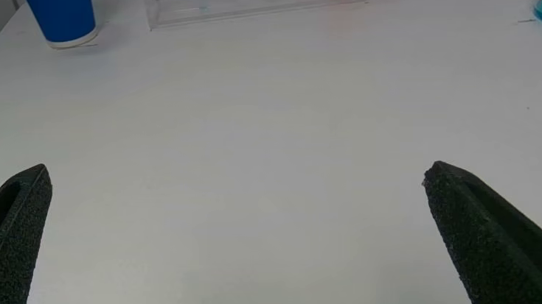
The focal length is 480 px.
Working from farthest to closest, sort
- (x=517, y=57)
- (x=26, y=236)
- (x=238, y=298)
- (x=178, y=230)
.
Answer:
(x=517, y=57) > (x=178, y=230) > (x=238, y=298) > (x=26, y=236)

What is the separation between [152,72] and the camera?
0.461 metres

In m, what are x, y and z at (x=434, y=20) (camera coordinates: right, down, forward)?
(0.157, -0.127, 0.502)

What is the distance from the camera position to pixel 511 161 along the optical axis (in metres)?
0.329

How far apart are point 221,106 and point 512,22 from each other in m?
0.289

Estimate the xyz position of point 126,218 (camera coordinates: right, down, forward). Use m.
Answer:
(-0.096, 0.044, 0.304)

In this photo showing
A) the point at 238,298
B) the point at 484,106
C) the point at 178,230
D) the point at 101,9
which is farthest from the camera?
the point at 101,9

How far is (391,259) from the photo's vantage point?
0.270 m

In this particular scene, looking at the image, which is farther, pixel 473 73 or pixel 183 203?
pixel 473 73

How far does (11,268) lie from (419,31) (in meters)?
0.464

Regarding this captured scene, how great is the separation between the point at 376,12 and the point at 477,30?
10.0 centimetres

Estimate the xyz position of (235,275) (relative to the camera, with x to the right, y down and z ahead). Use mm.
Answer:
(-20, 70, 264)

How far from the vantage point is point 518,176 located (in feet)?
1.045

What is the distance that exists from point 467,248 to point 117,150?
303 millimetres

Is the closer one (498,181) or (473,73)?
(498,181)

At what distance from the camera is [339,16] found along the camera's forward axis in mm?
528

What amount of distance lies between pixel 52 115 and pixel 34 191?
0.342 meters

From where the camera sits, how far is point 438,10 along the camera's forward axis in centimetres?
52.0

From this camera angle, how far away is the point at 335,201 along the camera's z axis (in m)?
0.308

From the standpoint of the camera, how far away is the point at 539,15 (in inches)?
19.25

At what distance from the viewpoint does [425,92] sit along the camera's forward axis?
40.1 cm

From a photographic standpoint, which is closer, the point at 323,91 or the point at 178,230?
the point at 178,230

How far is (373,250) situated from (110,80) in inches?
11.99
